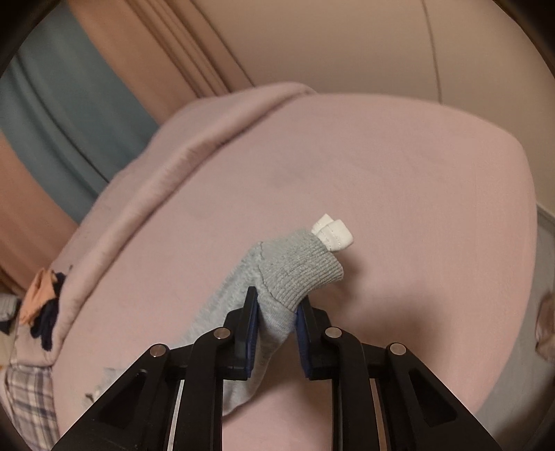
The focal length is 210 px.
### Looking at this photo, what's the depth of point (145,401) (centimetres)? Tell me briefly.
The camera sees point (145,401) at a depth of 4.0 centimeters.

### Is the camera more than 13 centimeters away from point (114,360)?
Yes

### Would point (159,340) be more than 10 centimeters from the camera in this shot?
Yes

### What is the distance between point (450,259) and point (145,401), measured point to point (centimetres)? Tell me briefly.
Point (145,401) lies at a distance from point (450,259) of about 23.1 centimeters.

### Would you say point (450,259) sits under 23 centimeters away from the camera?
Yes

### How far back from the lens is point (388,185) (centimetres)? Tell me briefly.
The distance between the lens and point (388,185) is 23.6 centimeters.

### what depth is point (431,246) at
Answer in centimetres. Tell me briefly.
The camera is separated from point (431,246) by 16.9 centimeters.

